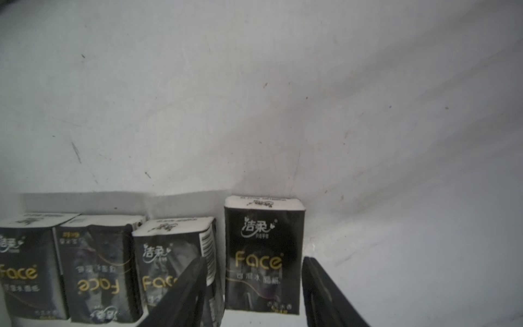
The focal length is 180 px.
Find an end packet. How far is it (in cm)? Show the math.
Pixel: (265, 249)
Edges: (225, 252), (302, 257)
Size in the image = √((302 - 225)² + (257 - 252)²) = 77 px
Physical size ≈ 4.4 cm
Distance from the camera = focal length · physical size / size in the image = 180 · 4.4 / 77 = 10.3 cm
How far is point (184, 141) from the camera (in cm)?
11.6
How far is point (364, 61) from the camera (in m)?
0.105
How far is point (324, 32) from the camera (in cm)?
10.4
